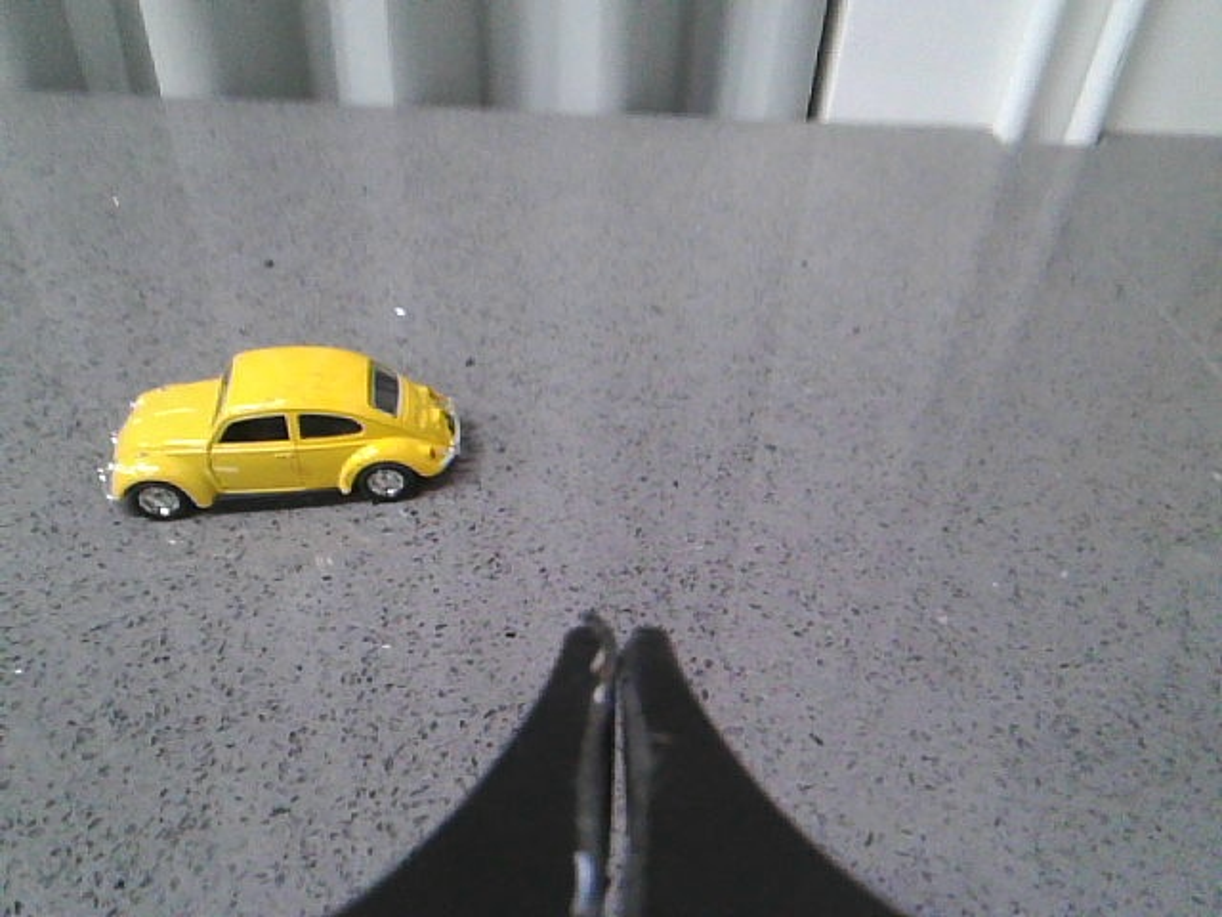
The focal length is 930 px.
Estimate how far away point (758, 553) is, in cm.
30.5
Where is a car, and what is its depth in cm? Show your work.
Location: (298, 419)
Opposite edges: (272, 349), (284, 492)
Size in the image = sqrt((284 - 272)^2 + (492 - 349)^2) = 144 px
Real size ≈ 4.8 cm
Depth = focal length * real size / size in the image = 930 * 4.8 / 144 = 31.0 cm
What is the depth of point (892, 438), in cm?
35.6
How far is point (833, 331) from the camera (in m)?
0.41
